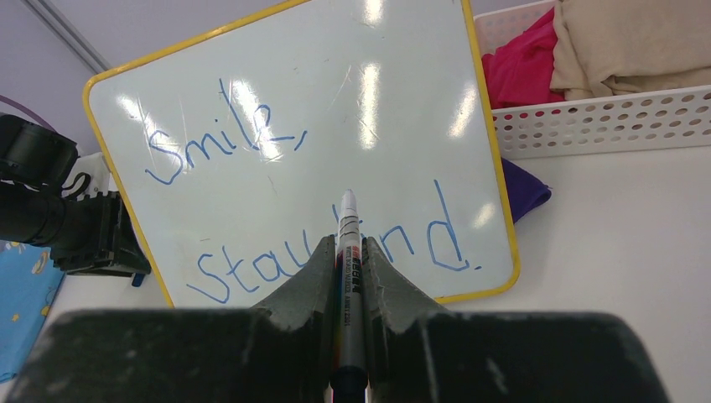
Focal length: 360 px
point <676, 333> vs point <492, 49> farther ... point <492, 49>
point <33, 147> depth value ... 0.353 m
depth order point <179, 68> vs point <545, 115> - farther ... point <545, 115>
camera depth of point <415, 178> ... 0.302 m
estimated depth of point <161, 192> ... 0.344 m
direct distance point <161, 192>–point <676, 333> ... 0.451 m
